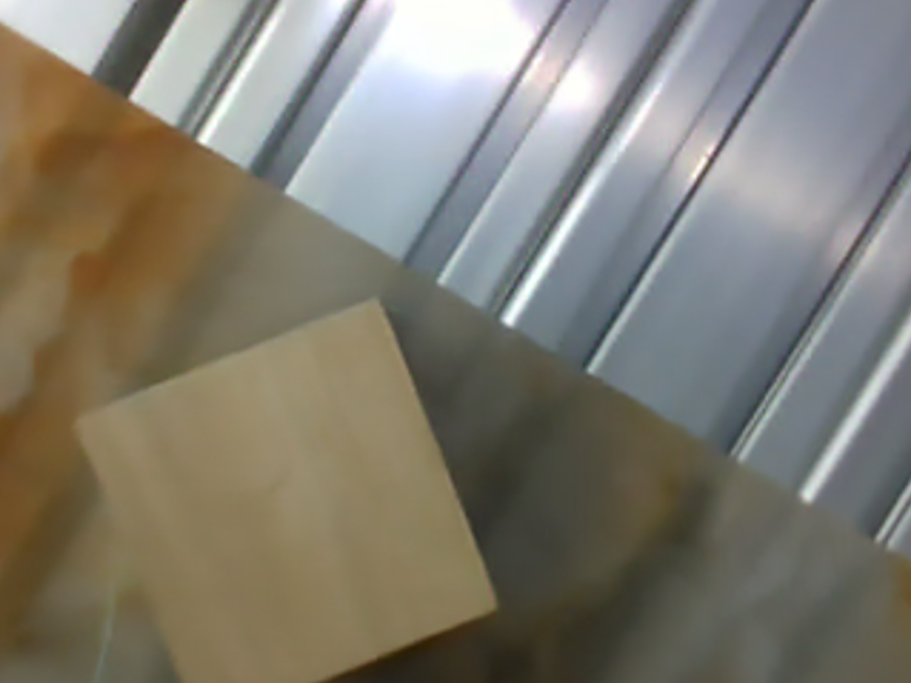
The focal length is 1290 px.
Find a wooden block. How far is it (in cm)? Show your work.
Location: (269, 464)
Edges: (225, 357), (351, 667)
Span in the image = √((351 − 225)² + (667 − 357)²) = 335 px
Real span ≈ 6.0 cm
Distance from the camera = focal length × real span / span in the image = 1290 × 6.0 / 335 = 23.1 cm
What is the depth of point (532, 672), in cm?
29.4
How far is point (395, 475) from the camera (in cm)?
23.2
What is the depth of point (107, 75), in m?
0.28
